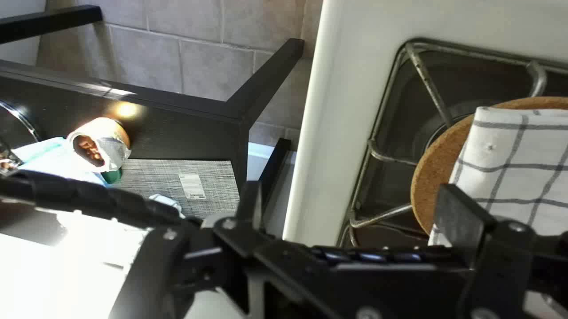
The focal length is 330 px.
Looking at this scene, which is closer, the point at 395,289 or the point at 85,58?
the point at 395,289

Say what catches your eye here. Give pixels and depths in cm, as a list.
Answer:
- dark side table (187,119): 58.8 cm

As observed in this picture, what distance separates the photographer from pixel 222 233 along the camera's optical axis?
0.110m

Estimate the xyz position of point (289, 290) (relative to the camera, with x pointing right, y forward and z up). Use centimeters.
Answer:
(0.1, 8.1, -3.2)

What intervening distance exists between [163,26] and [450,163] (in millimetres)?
1301

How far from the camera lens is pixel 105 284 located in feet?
2.772

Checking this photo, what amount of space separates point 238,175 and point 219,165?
43mm

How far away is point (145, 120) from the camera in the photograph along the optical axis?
1.988 ft

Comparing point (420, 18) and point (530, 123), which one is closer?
point (530, 123)

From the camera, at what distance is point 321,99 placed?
32.5cm

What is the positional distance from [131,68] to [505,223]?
1579 millimetres

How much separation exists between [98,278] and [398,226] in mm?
813

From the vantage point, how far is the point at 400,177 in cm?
36.7

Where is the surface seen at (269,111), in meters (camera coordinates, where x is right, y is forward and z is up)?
(-0.071, 1.398, 0.211)

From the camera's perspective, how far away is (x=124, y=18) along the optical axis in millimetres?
1312

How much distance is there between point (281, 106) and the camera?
4.499ft

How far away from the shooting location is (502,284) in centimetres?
8.0

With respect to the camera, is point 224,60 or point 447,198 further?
point 224,60
